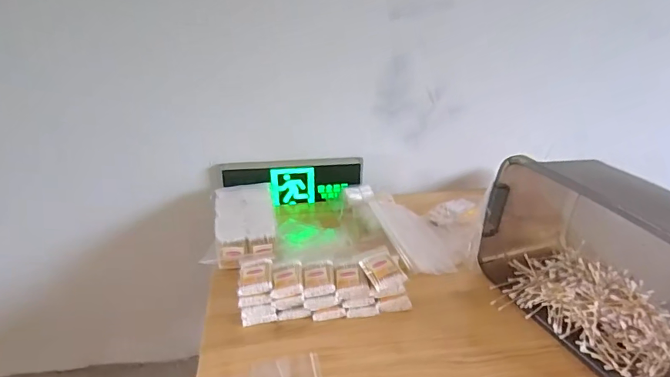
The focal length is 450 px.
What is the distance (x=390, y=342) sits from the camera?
73.9 centimetres

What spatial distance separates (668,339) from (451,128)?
1.942ft

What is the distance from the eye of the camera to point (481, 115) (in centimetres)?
108.1

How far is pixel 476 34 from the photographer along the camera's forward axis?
1.011 metres

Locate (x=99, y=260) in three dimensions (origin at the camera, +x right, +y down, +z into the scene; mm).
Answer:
(-742, 227, 1430)

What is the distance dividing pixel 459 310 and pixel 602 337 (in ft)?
0.722

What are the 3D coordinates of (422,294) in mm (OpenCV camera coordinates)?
(159, 193, 825)

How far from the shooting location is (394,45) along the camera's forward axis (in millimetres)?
1039

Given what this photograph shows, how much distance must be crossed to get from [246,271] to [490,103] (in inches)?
27.19

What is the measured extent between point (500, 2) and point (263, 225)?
711 millimetres

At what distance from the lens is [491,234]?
860 millimetres

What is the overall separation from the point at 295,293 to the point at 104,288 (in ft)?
3.099

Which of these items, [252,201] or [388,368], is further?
[252,201]

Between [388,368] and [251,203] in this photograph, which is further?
[251,203]

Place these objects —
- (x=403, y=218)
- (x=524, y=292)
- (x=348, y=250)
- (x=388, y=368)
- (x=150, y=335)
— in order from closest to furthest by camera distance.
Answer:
1. (x=388, y=368)
2. (x=524, y=292)
3. (x=348, y=250)
4. (x=403, y=218)
5. (x=150, y=335)

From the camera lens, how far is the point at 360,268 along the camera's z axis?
79.6 centimetres

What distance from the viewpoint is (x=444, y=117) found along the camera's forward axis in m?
1.077

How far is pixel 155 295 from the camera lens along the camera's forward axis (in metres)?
1.507

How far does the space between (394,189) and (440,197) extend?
0.116 meters

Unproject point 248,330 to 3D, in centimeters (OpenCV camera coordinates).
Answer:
(-14.3, 23.5, 75.1)

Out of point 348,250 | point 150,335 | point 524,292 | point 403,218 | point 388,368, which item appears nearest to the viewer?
point 388,368

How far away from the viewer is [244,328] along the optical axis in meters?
0.753

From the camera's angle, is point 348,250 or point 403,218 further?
point 403,218
